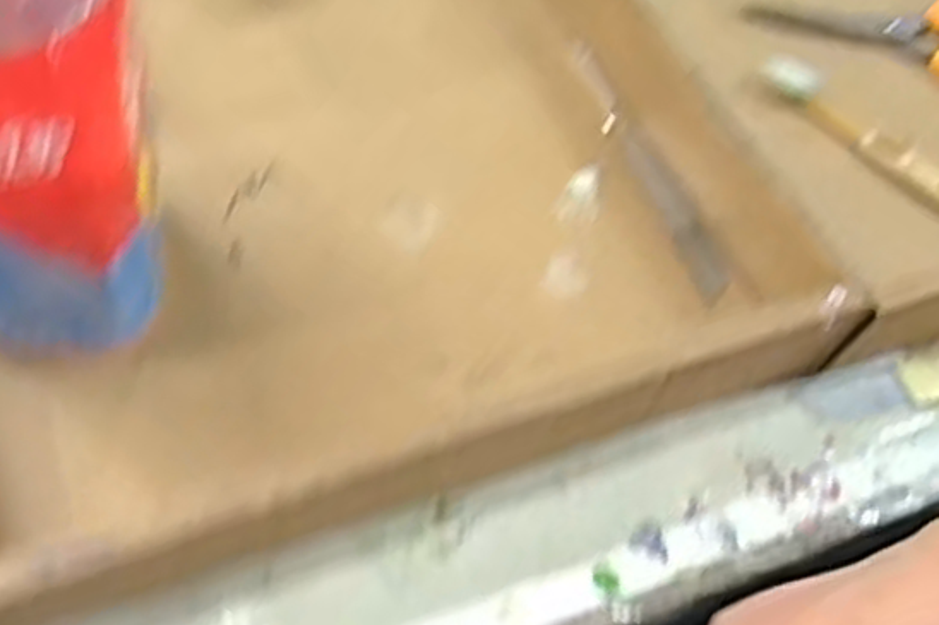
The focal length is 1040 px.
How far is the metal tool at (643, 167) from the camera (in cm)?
49.9
